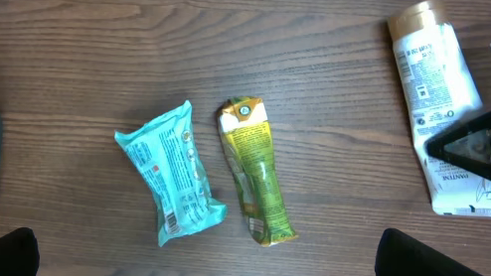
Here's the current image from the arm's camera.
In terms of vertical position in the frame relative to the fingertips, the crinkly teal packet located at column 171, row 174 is further up.
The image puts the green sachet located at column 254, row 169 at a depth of 285 mm.
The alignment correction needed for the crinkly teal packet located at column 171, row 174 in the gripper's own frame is 29 mm left and 102 mm down.
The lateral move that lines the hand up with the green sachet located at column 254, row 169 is 47 mm right.
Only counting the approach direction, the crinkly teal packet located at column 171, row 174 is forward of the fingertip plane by 194 mm.
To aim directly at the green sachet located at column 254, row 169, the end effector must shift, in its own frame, down.
